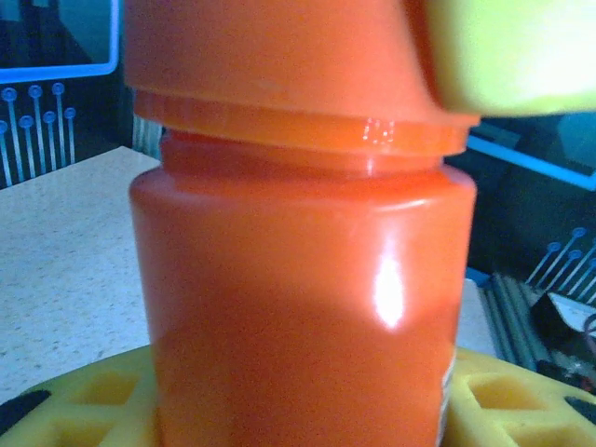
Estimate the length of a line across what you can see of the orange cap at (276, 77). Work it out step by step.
Real span ≈ 4.0 cm
Edges: (127, 77), (431, 77)
Apparent span = 431 - 127 = 304 px
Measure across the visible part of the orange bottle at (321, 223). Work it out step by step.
Real span ≈ 5.0 cm
Edges: (134, 223), (469, 223)
Apparent span = 469 - 134 = 335 px
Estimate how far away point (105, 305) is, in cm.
37.7
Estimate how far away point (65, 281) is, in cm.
38.9
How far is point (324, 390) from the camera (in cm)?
4.9
